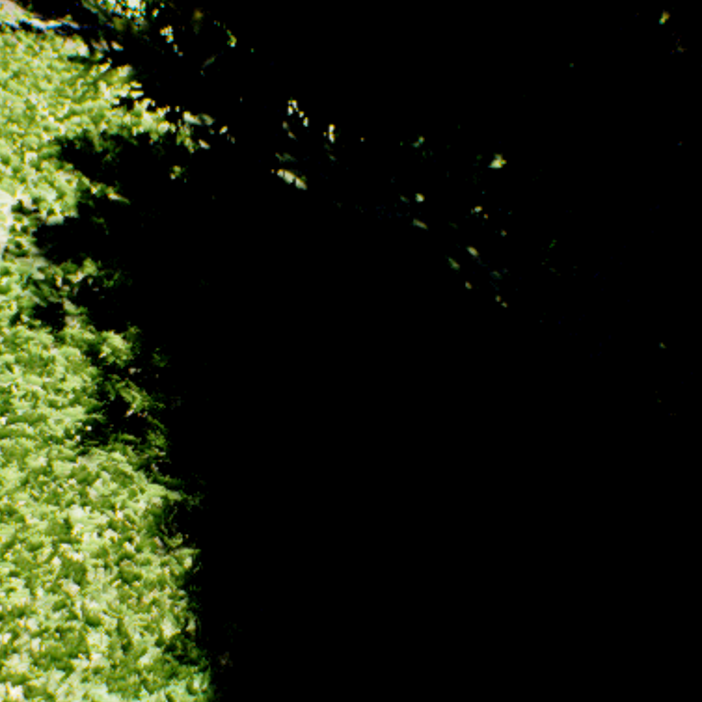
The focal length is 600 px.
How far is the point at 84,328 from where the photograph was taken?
3.84 meters

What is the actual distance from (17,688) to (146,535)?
2.90ft

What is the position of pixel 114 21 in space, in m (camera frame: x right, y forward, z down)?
(-2.16, 5.41, -2.90)

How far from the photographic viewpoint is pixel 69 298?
405 cm

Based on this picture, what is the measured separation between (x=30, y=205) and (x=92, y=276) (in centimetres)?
106

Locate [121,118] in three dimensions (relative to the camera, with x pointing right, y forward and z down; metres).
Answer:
(-2.67, 6.80, -2.61)

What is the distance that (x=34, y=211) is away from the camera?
471 cm

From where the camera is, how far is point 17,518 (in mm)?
2578

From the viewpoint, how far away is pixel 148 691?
2281 mm

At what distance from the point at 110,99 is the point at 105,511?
19.9ft

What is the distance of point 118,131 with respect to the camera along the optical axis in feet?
21.1

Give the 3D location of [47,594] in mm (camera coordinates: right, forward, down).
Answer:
(-1365, 2388, 1088)

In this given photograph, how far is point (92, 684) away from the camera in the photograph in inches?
86.3

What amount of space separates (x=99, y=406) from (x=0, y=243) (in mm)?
1819

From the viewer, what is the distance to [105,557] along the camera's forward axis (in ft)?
8.58

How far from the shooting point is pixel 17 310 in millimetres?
3768

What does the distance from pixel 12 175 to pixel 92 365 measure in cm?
235
